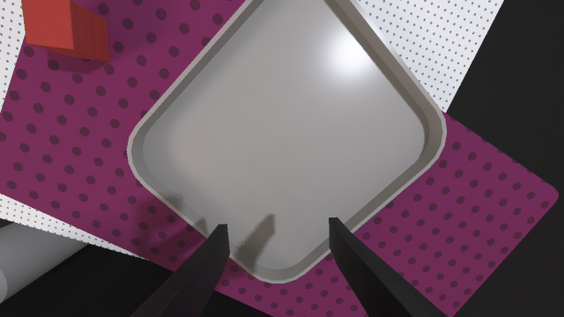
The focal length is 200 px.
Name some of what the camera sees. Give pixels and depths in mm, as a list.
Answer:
- cube (65, 29): 175 mm
- tray (287, 132): 235 mm

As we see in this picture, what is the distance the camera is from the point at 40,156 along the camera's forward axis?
236 mm

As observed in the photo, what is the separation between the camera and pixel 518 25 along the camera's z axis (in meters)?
0.868

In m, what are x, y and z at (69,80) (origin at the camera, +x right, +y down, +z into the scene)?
(-0.235, -0.086, 0.220)

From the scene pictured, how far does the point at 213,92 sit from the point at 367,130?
7.21 inches

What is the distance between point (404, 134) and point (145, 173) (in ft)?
1.018

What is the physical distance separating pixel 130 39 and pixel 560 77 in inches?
63.98

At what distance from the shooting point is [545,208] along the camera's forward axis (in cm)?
26.8

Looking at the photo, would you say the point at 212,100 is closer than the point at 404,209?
Yes

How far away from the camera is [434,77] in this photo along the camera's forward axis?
0.230 m

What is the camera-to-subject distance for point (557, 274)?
114.1 cm

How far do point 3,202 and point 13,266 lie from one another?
86mm

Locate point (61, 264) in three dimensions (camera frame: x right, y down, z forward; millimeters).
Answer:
(-562, 270, 507)

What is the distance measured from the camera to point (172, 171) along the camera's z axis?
24.1 centimetres

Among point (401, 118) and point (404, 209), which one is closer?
point (401, 118)

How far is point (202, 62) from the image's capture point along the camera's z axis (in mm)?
207

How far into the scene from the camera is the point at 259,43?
215 millimetres

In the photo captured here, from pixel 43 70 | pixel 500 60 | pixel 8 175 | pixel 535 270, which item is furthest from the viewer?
pixel 535 270
